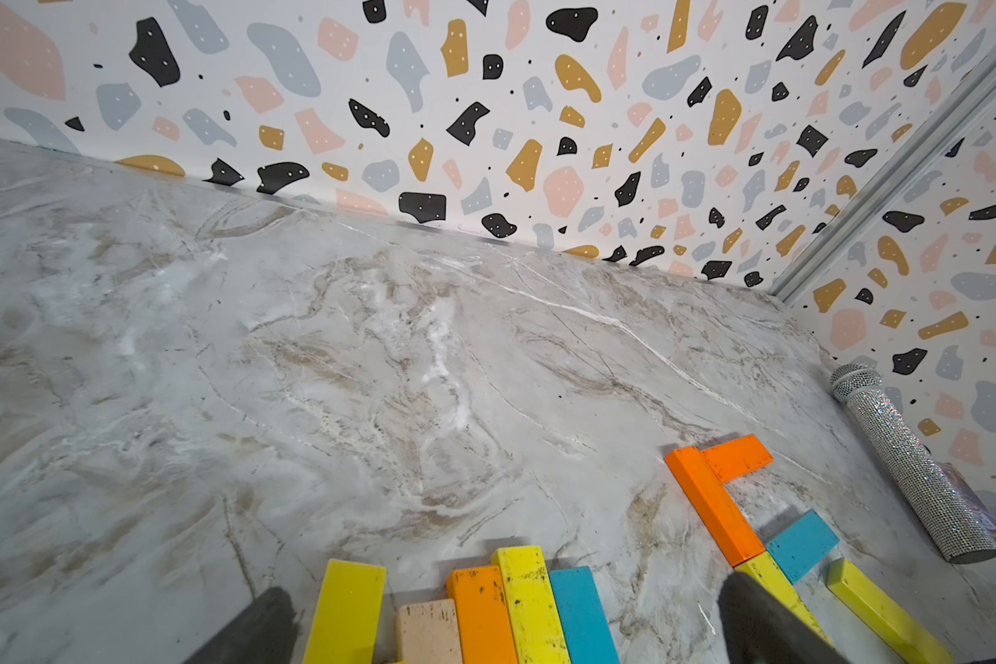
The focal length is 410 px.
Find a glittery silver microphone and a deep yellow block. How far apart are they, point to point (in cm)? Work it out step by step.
Glittery silver microphone: at (966, 544), depth ≈ 38.9 cm
Deep yellow block: at (342, 638), depth ≈ 18.9 cm
Gap in the image plane ≈ 52.3 cm
Depth gap = 38.9 − 18.9 = 20.0 cm
Total distance = √(gap in the image plane² + depth gap²) = √(52.3² + 20.0²) = 56.0 cm
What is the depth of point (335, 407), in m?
0.280
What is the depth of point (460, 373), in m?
0.339
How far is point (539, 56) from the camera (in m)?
0.404
